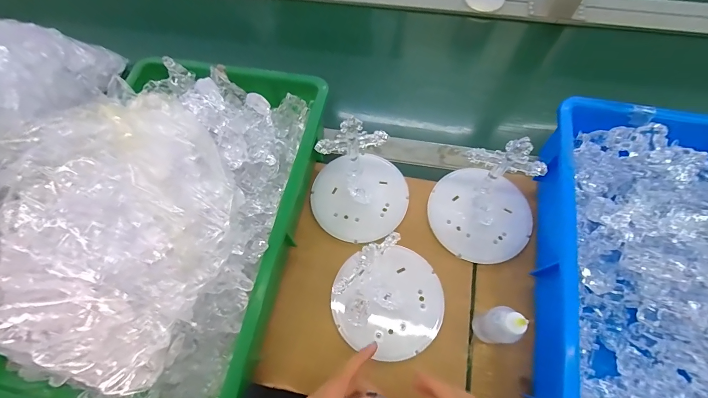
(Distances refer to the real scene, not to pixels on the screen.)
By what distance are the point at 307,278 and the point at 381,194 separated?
148 mm

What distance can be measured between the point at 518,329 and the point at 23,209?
42.1cm

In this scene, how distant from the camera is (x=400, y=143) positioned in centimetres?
48.8

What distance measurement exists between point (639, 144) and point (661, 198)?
0.065 metres

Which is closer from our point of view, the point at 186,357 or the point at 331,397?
the point at 331,397

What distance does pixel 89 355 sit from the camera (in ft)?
0.842

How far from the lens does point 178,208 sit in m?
0.268

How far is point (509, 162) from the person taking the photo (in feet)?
1.178

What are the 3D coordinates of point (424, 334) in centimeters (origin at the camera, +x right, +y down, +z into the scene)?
(8.0, 15.4, 36.5)

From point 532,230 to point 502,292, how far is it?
0.093 m

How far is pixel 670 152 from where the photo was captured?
0.372 metres

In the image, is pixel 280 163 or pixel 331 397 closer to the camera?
pixel 331 397

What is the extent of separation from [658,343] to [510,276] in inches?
5.76

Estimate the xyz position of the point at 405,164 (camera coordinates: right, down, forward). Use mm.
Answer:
(76, -51, 473)

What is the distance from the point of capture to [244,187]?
1.300ft

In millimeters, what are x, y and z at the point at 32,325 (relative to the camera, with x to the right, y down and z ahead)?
(-260, 102, 260)

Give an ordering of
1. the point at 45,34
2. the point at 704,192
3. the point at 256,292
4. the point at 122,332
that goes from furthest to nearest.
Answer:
1. the point at 45,34
2. the point at 704,192
3. the point at 256,292
4. the point at 122,332

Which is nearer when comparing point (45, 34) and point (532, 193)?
point (532, 193)

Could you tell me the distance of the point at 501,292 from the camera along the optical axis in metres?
0.384

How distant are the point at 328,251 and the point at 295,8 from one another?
832 millimetres

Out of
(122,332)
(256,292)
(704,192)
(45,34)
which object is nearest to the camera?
(122,332)

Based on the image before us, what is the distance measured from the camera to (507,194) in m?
0.427

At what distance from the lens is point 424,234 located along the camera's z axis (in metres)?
0.421
